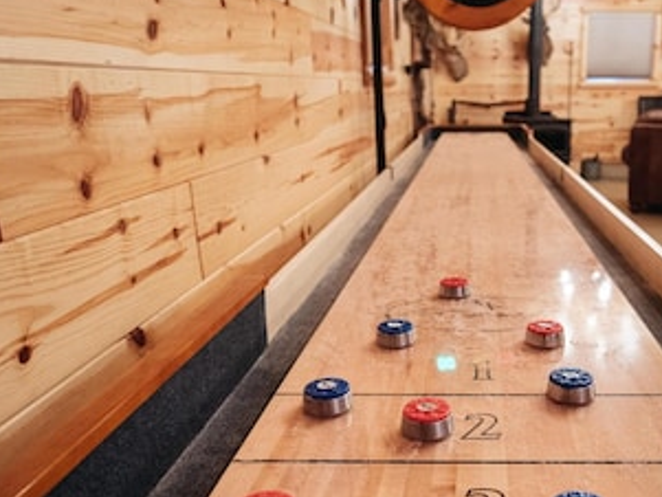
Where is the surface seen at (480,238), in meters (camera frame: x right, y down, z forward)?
(0.40, -0.03, 1.79)

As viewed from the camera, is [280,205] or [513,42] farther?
[513,42]

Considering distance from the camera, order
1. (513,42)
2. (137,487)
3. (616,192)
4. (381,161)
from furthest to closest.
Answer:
(513,42), (616,192), (381,161), (137,487)

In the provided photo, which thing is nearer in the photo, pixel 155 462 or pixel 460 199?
pixel 155 462

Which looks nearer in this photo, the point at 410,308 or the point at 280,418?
the point at 280,418

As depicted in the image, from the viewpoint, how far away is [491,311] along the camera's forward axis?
4.07 ft

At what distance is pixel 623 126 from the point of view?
32.5 feet

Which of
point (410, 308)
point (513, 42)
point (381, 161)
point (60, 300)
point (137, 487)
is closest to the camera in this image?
point (137, 487)

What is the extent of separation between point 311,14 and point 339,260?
1223mm

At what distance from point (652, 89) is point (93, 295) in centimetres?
1023

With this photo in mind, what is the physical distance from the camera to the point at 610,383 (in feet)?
3.01

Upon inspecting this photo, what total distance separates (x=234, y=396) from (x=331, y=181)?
199cm

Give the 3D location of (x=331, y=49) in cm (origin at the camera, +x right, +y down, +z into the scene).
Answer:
(2, -84, 305)

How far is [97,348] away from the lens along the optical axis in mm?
1188

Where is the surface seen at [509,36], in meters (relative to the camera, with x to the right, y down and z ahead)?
(2.61, -3.07, 9.85)

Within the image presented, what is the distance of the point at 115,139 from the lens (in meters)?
1.25

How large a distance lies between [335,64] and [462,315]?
214 cm

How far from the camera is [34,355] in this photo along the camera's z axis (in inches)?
40.3

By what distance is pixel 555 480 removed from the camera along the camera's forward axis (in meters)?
0.71

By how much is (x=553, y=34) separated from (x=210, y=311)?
991 cm

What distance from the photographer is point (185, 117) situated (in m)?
1.53

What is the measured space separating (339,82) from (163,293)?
204 centimetres

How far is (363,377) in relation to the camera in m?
1.01
